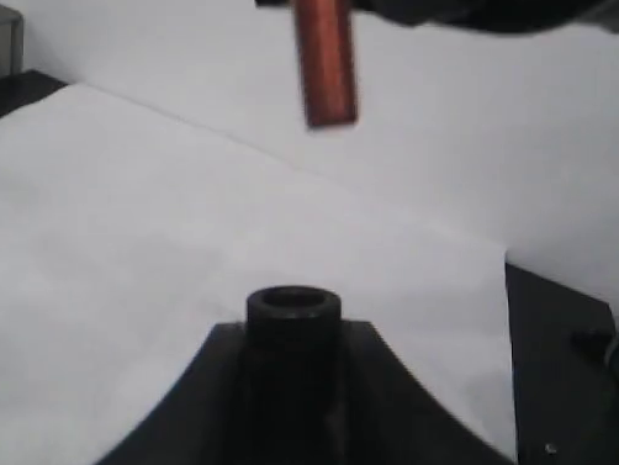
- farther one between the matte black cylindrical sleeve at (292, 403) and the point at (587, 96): The point at (587, 96)
